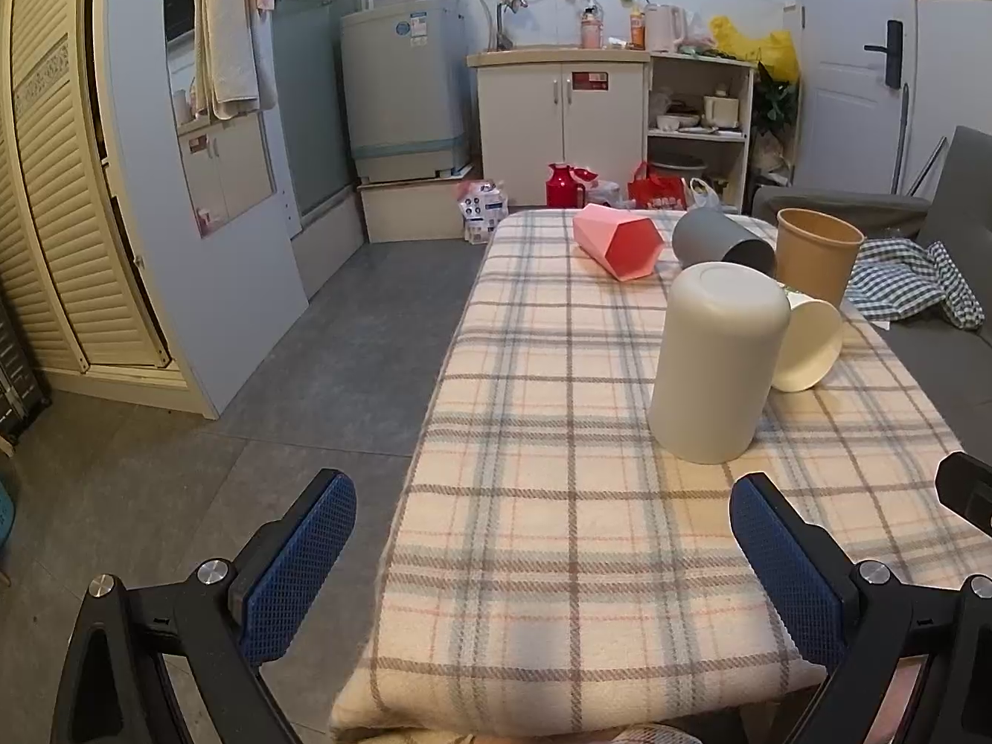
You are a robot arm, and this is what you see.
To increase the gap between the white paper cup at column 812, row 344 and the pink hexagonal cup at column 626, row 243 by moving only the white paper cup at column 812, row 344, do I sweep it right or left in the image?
right

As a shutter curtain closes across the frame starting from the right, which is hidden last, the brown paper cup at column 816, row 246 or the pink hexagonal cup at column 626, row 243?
the pink hexagonal cup

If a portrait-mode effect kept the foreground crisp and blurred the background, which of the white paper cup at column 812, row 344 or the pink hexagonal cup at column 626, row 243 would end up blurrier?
the pink hexagonal cup

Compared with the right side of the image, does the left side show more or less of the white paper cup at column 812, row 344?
less

